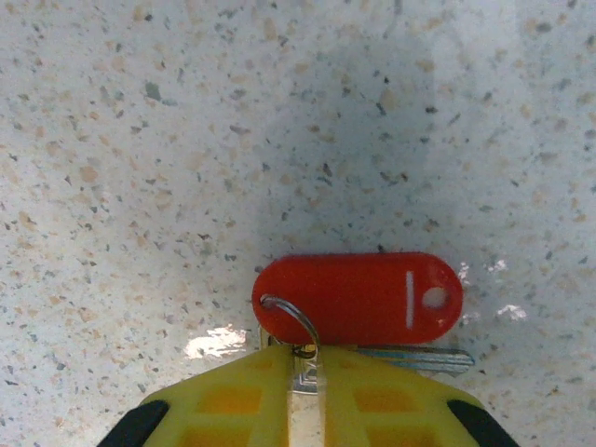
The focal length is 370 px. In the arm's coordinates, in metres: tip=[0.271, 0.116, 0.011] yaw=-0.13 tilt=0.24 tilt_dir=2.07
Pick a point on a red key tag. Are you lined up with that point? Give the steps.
Red key tag: pixel (392, 298)
Going straight down, the gripper lands at: (304, 362)
Gap right in the picture ≈ 0.019 m
Gap up in the picture ≈ 0.021 m
Picture right, in the arm's axes = (cos(yaw), sin(yaw)) = (cos(-0.13), sin(-0.13)) = (0.992, -0.130)
Picture up, in the arm's axes = (-sin(yaw), cos(yaw)) = (0.130, 0.992)
Move = gap right × picture right + gap up × picture up = 0.019 × (0.992, -0.130) + 0.021 × (0.130, 0.992) = (0.022, 0.018) m
Goal = tip + move = (0.271, 0.116) + (0.022, 0.018) = (0.293, 0.134) m
Distance to move = √(0.022² + 0.018²) = 0.028 m
Lined up (within 0.02 m)? 0.028 ≥ 0.02, so no
